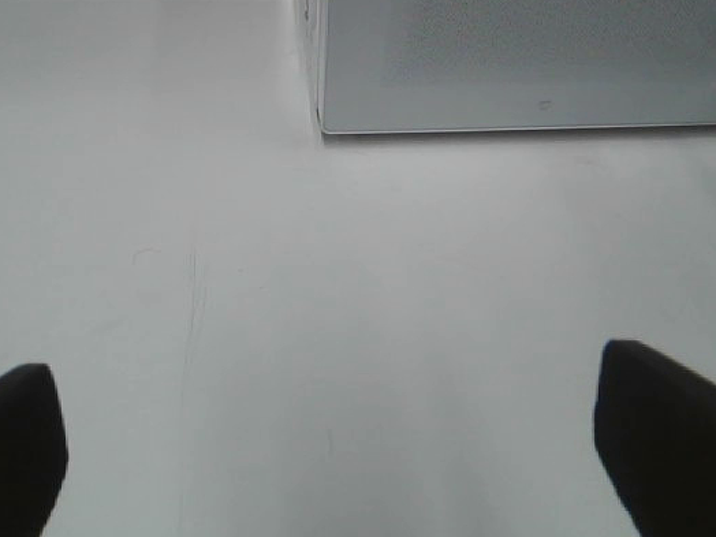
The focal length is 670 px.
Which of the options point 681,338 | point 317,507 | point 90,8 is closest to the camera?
point 317,507

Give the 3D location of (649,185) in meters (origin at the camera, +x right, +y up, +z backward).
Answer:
(0.219, 0.063, -0.517)

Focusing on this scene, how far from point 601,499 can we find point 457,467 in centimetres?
7.6

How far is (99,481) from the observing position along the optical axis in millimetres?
358

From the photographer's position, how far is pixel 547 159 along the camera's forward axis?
52.9cm

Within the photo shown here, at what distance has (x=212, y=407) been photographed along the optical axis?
0.387 m

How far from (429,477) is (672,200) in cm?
28.8

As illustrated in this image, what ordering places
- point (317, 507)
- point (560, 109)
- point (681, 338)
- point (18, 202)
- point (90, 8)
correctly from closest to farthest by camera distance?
point (317, 507)
point (681, 338)
point (18, 202)
point (560, 109)
point (90, 8)

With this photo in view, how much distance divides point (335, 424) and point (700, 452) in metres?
0.302

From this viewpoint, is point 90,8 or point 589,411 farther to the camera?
point 90,8

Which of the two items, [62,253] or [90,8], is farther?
[90,8]

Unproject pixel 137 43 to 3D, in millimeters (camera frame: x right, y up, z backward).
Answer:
(-201, 205, -602)

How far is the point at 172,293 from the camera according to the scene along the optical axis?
434 millimetres

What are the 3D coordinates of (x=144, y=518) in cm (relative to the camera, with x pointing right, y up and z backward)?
(-10.9, -12.7, -34.8)

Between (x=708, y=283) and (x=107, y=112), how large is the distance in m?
0.465

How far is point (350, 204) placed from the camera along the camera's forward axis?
491mm

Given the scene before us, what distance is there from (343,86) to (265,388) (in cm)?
22.1

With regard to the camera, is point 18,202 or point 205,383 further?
point 18,202

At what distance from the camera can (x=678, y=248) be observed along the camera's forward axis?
479mm

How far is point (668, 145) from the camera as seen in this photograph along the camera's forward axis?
0.546 m

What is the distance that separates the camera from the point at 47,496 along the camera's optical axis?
11.4cm

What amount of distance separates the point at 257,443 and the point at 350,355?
76 mm

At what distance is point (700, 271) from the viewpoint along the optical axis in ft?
1.536
